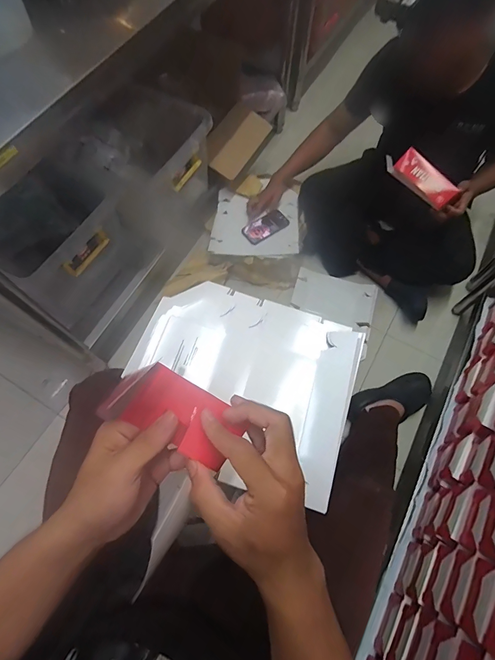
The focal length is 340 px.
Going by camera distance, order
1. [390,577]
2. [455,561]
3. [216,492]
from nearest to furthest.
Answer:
1. [216,492]
2. [455,561]
3. [390,577]

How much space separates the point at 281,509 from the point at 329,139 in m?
1.25

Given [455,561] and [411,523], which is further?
[411,523]

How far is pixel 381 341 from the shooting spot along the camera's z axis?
119.7 cm

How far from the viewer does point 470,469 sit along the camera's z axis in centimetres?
72.2

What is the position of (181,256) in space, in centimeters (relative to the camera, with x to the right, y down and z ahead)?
(-24.5, -27.2, 127.3)

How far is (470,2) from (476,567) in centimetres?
111.9

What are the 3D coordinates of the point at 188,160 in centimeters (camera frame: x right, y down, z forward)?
(-16.7, -48.2, 97.7)

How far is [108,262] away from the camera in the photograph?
3.485ft

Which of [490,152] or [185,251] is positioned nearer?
[490,152]

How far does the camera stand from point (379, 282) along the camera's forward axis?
124.2 centimetres

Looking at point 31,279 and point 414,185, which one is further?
point 414,185

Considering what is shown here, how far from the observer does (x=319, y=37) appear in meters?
1.58

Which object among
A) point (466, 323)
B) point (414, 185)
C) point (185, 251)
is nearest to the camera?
point (414, 185)

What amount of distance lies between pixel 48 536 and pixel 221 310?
16.67 inches

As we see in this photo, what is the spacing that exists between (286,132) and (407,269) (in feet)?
2.98

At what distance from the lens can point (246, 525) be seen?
0.26m

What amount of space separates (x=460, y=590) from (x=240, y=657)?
1.317ft

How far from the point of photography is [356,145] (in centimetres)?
124.2

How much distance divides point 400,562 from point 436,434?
0.32 m

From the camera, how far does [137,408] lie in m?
0.30

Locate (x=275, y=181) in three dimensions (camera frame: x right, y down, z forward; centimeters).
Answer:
(9.9, -53.1, 123.1)

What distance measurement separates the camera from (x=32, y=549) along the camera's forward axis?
28.8 cm
